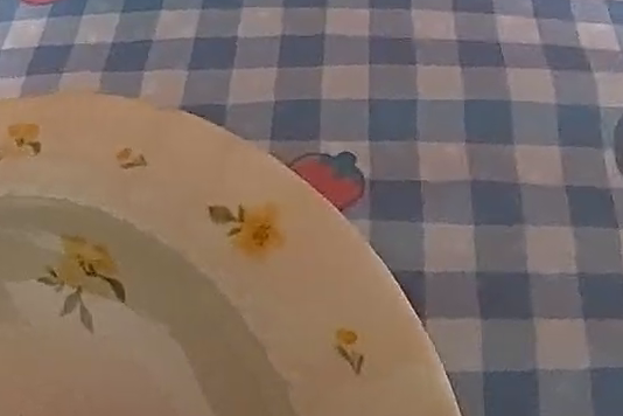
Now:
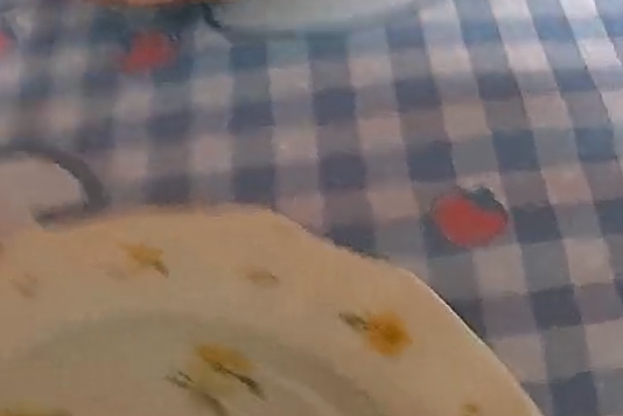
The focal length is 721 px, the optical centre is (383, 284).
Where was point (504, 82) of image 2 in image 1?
[400, 47]
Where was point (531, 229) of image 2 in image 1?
[389, 206]
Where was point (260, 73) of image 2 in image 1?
[151, 15]
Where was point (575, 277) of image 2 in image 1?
[429, 264]
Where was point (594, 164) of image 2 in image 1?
[482, 144]
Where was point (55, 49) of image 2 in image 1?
out of view
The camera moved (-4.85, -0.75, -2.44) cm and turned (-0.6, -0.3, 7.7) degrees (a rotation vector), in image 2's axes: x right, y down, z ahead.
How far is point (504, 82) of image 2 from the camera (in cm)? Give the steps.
In image 1: (400, 47)
Lens distortion: too large to triangulate
Depth: about 25.5 cm
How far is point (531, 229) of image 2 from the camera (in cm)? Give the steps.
In image 1: (389, 206)
Lens distortion: small
Corrected for the turn = (389, 206) rotated by (0.6, 0.3, -7.7) degrees = (382, 198)
Parallax in x = 382 - 531 = -149 px
Pixels from centre = 382 - 383 = -1 px
Depth = (focal length * move right - pixels from centre * move ahead) / parallax = (721 * (-4.85) - (-1) * (-2.44)) / (-149) = (-3496.85 - 2.44) / (-149) = -3499.29 / (-149) = 23.5 cm
